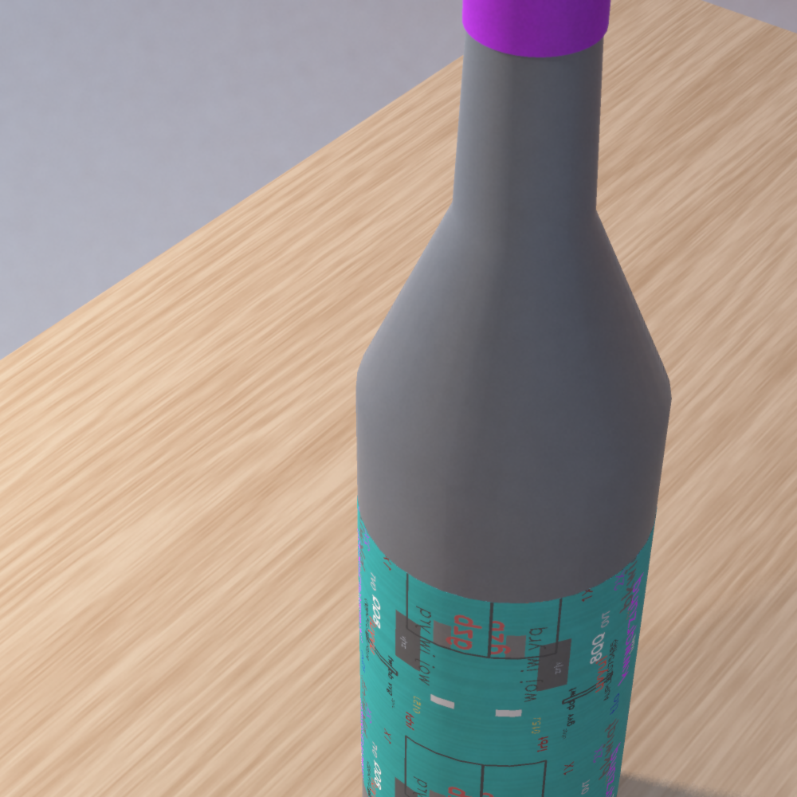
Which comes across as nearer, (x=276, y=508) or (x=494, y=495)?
(x=494, y=495)

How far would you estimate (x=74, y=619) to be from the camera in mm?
615

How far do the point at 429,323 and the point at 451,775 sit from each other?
0.137 meters

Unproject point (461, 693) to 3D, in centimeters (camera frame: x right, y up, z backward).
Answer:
(1.6, -7.4, -44.4)

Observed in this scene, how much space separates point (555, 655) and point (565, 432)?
0.069 meters

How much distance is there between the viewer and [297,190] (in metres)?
0.818

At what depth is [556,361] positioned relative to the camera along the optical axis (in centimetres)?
38.7

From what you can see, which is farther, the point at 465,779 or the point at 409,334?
the point at 465,779

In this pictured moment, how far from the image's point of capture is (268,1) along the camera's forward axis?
2.898 metres

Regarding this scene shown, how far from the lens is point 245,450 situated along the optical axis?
682 millimetres

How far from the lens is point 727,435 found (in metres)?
0.689

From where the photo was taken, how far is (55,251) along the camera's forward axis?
2369 millimetres

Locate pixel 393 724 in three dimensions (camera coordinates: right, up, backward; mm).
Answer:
(-1, -87, -469)

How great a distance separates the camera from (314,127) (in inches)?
102.59

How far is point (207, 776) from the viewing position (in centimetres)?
56.5

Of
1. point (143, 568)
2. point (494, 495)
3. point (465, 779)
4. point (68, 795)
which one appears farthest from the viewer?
point (143, 568)

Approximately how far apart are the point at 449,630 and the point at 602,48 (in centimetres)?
14.9

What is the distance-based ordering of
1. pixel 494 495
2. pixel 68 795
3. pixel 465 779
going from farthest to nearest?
pixel 68 795 > pixel 465 779 > pixel 494 495

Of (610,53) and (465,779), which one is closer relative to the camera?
(465,779)

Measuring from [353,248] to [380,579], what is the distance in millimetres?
362

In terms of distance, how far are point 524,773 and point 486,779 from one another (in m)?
0.010

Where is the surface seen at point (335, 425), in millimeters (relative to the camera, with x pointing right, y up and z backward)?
(-25, -11, -693)

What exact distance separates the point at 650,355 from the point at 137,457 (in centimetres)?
31.3
